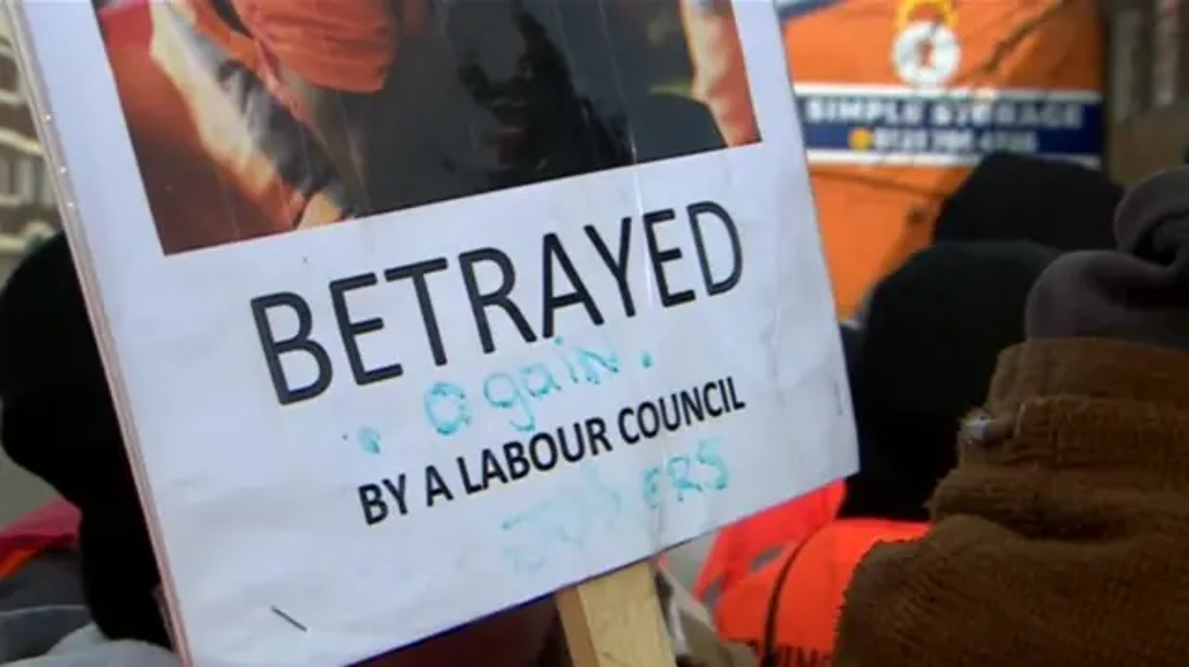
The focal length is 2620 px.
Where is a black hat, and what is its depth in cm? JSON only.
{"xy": [931, 365], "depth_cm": 253.5}
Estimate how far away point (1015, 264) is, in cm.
255.7
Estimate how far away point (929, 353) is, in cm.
253.6
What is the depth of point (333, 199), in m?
1.812
